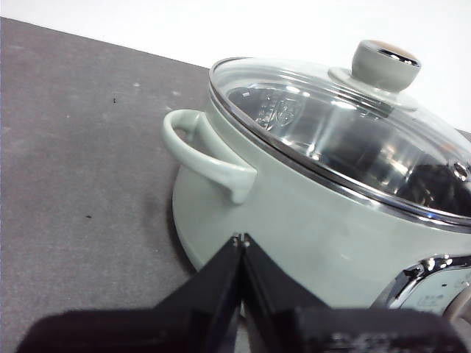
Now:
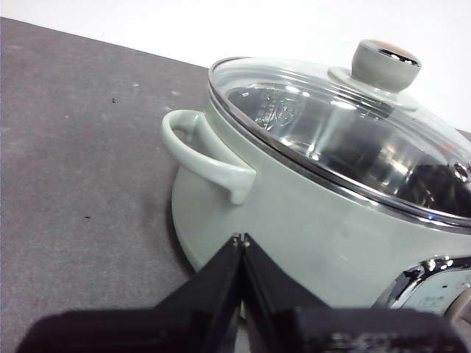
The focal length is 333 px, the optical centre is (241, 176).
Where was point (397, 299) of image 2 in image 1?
[396, 298]
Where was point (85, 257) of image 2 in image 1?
[86, 256]
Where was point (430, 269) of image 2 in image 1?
[430, 268]
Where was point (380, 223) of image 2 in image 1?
[380, 223]
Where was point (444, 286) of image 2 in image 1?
[444, 285]
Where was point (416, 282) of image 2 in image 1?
[416, 280]
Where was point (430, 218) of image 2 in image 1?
[429, 217]
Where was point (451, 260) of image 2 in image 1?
[450, 259]
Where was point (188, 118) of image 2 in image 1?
[189, 118]
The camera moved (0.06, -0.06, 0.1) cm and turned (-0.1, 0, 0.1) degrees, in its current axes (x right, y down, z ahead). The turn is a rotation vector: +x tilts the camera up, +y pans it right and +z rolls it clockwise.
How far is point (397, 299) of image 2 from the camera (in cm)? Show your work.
Same point in image 1: (396, 298)
Lens distortion: small
Corrected for the turn = (396, 298) rotated by (0.1, 0, -0.1) degrees = (396, 297)
Disparity in y = 297 - 299 = -2 px, too small to triangulate
Estimated depth ≈ 20.0 cm
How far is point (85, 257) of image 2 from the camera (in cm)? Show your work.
Same point in image 1: (86, 256)
Lens distortion: small
Corrected for the turn = (86, 256) rotated by (0.1, 0, -0.1) degrees = (86, 256)
Disparity in x = 86 - 85 = 1 px, too small to triangulate
Estimated depth ≈ 25.2 cm
